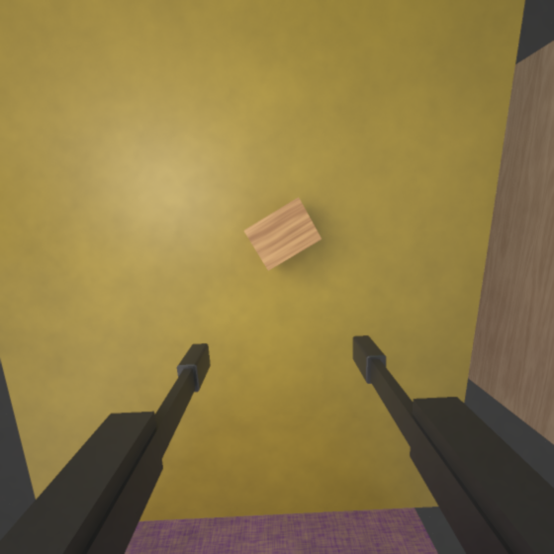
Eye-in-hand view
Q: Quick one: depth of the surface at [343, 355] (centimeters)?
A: Approximately 32.0 cm
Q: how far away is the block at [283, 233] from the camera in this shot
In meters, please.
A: Approximately 0.234 m
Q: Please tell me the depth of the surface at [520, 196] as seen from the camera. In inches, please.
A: Approximately 21.3 in
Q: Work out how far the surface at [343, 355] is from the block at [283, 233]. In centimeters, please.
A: Approximately 17.6 cm
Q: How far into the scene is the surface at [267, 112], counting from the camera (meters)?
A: Approximately 0.262 m
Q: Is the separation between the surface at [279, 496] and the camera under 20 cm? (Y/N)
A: N
